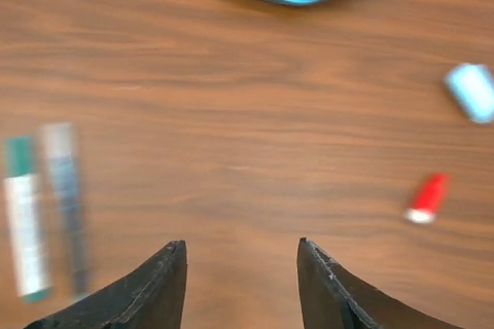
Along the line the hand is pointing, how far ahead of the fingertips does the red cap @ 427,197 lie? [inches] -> 4.5in
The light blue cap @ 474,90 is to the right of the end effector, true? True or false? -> true
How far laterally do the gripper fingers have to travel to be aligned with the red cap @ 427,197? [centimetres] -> 14.0cm to the right
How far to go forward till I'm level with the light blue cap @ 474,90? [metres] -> 0.180m
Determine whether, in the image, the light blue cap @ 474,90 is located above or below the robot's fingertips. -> above
